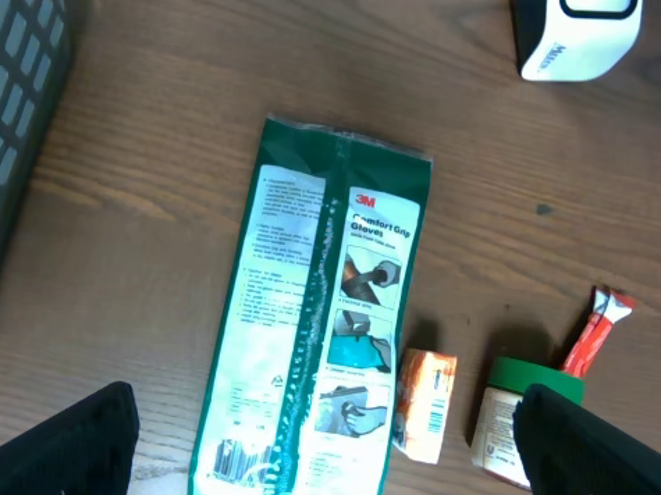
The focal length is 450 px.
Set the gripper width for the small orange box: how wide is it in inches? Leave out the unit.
1.4
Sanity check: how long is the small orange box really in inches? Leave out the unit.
2.9
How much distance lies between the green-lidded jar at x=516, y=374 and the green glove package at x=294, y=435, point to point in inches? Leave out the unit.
6.9
